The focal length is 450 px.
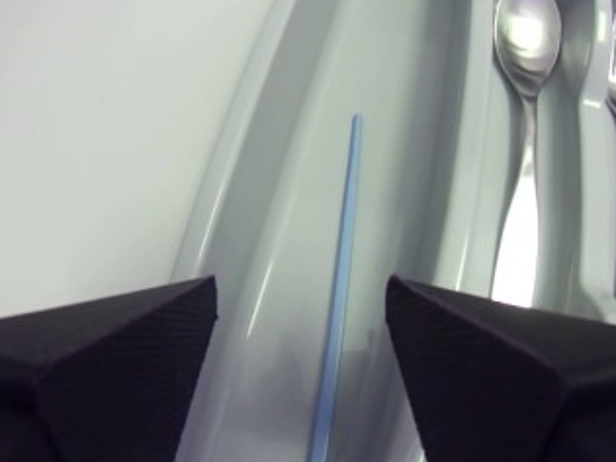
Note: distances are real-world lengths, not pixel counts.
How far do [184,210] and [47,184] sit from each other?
0.090 meters

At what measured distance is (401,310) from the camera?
0.362 feet

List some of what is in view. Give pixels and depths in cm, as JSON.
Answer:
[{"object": "organizer", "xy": [413, 20], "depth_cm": 22.6}]

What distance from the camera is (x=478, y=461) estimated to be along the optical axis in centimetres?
6.8

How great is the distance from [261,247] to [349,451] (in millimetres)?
93

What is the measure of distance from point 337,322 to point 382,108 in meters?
0.104

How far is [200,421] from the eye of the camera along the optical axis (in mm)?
168

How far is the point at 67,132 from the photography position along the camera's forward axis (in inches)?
9.05

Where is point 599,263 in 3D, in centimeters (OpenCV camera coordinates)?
(11.7, 1.7, 15.2)

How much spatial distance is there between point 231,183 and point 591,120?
0.532ft

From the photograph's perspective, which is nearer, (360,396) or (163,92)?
(360,396)

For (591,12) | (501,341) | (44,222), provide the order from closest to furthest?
(501,341)
(591,12)
(44,222)

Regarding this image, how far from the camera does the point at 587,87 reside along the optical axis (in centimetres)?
17.1

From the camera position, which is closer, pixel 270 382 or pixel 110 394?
pixel 110 394

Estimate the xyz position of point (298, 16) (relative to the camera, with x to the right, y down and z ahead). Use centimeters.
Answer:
(-0.4, -9.2, 17.7)

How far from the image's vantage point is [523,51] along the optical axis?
196 millimetres

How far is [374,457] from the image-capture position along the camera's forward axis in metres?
0.143

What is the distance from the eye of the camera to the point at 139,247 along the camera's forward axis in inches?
7.95
